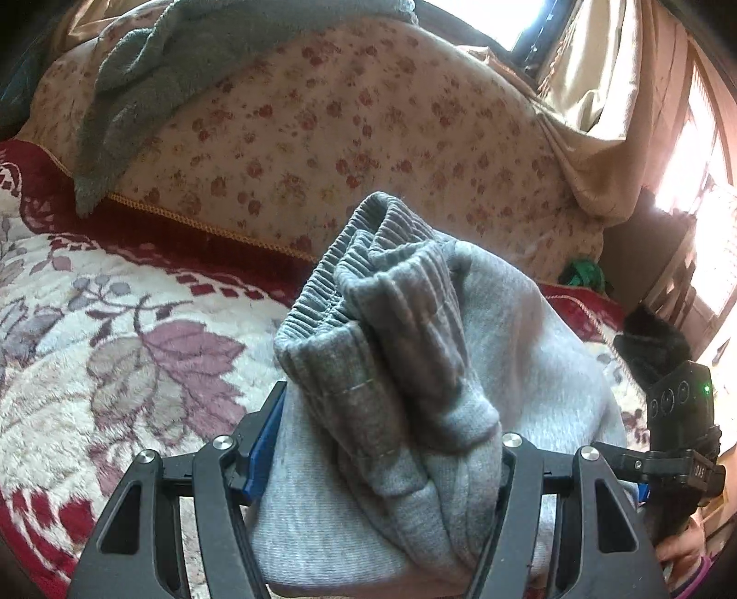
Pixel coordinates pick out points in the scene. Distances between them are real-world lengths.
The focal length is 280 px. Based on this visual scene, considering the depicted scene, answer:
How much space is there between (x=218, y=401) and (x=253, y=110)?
1.387 ft

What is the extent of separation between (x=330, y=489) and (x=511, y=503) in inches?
2.13

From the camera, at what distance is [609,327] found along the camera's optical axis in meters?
0.478

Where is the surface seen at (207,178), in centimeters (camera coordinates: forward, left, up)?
(33.9, 23.8, 19.5)

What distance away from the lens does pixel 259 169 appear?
0.362 metres

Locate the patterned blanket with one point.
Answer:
(114, 323)

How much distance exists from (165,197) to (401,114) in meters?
0.410

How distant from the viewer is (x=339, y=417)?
0.222 ft

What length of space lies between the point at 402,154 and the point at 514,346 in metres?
0.419

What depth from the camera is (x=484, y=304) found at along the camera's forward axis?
121 mm

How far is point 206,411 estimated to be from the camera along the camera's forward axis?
0.169m

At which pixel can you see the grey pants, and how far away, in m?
[415,368], 0.071 m

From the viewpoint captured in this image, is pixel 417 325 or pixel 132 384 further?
pixel 132 384

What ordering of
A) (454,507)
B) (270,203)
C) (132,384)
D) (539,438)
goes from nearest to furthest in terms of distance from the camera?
(454,507)
(539,438)
(132,384)
(270,203)

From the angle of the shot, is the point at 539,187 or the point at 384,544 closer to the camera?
the point at 384,544

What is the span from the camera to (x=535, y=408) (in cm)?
12.4

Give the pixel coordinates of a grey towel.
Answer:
(134, 91)

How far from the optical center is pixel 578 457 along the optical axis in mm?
61

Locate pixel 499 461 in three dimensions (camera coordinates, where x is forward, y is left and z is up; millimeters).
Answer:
(65, -38, -43)

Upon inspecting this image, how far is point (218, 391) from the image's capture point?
0.617ft
